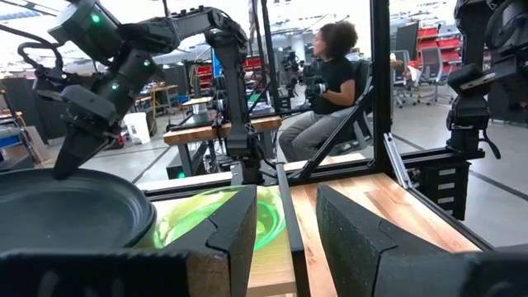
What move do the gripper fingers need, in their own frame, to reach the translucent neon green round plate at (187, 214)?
Reaching the translucent neon green round plate means the fingers travel 11.8 cm left, 15.0 cm down and 21.6 cm forward.
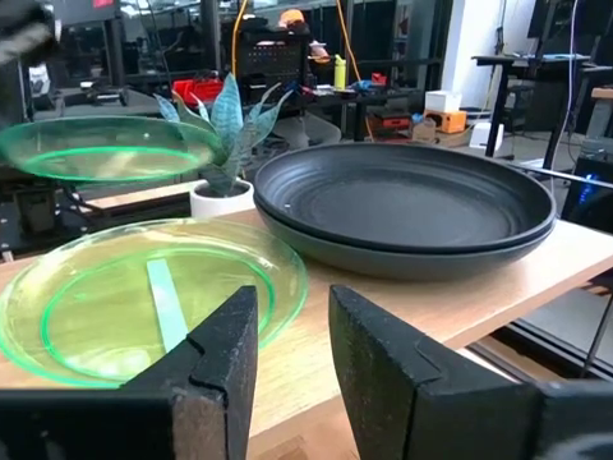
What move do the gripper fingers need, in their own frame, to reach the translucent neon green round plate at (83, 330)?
Reaching the translucent neon green round plate at (83, 330) means the fingers travel 9.8 cm left, 6.5 cm down and 8.2 cm forward.
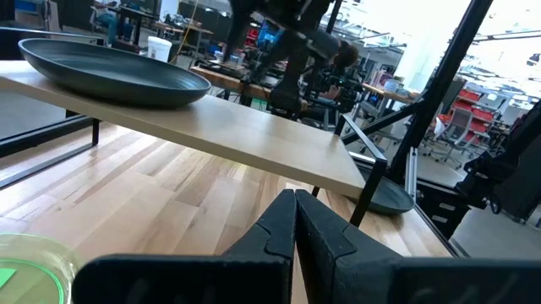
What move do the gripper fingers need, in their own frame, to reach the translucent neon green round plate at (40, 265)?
Reaching the translucent neon green round plate means the fingers travel 22.9 cm left, 12.9 cm down and 10.6 cm forward.
